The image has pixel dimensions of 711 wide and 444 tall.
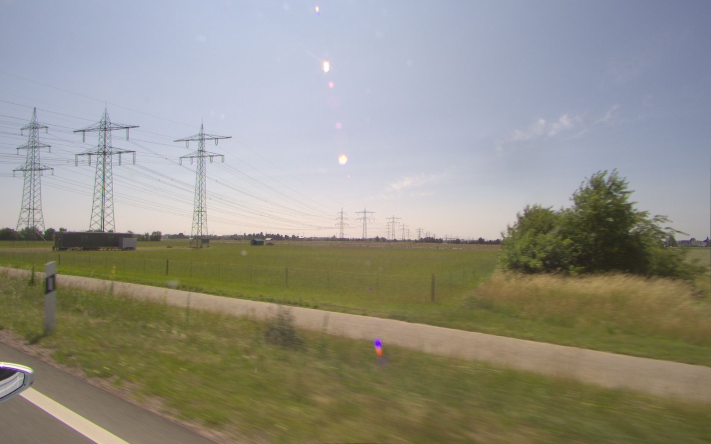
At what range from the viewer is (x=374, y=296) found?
16186 millimetres

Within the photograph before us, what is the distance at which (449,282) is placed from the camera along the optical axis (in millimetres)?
20066

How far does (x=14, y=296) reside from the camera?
31.0ft

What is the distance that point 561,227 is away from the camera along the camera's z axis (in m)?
21.6

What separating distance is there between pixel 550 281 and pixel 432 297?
5.64 meters

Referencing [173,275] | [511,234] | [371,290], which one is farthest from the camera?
[511,234]

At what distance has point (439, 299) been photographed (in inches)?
587

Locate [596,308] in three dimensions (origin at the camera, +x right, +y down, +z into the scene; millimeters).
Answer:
(8632, 2747, 13061)

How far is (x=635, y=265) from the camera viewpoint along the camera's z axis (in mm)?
20919

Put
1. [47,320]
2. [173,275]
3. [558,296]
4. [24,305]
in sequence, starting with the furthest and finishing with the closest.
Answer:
[173,275]
[558,296]
[24,305]
[47,320]

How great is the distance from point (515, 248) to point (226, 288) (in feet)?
52.2

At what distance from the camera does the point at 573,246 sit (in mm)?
21197

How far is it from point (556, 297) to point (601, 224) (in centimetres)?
870

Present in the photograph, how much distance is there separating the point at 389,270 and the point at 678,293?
17.2 meters

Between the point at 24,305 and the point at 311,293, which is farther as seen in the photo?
the point at 311,293

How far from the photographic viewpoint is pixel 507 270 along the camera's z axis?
21.3 m

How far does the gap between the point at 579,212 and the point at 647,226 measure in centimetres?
736

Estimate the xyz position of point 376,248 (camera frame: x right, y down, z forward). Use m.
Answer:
(4.49, 4.06, 77.75)

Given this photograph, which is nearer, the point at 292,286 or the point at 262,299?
the point at 262,299

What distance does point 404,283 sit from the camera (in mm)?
20272

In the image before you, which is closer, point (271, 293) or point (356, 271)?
point (271, 293)

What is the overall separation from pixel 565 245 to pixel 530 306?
803 centimetres

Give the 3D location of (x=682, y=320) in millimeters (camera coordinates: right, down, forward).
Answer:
(9495, 2557, 10575)
